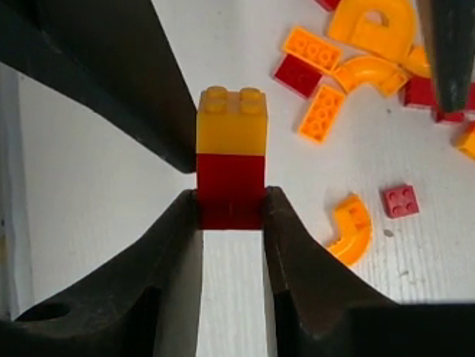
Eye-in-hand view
Keeping the orange-yellow rounded block at (374, 16) where it is, which way must the red block at (301, 77) be moved to reach it, right or left?
Answer:
Right.
Would a robot that picked up the orange-yellow rounded block at (374, 16) and carried it to the large yellow brick at (230, 117) need to move it farther from the camera or closer to the camera?
Answer:
Closer.
To get the large yellow brick at (230, 117) over to the orange-yellow rounded block at (374, 16), would it have to go right or left in the image?
Answer:
Right.
Is the gripper opening of 3 cm too narrow to fit around the large yellow brick at (230, 117)? (yes/no)
Answer:
No.
With respect to the large yellow brick at (230, 117), where is the red block at (301, 77) in depth from the camera: farther or closer?
Answer:
Farther.
Up or down: where is the orange-yellow rounded block at (374, 16) in the image relative to the red block at (301, 77)?
Answer:
Up.
In image coordinates, must the orange-yellow rounded block at (374, 16) move up or down to reach the large yellow brick at (230, 117)?
Answer:
Down.
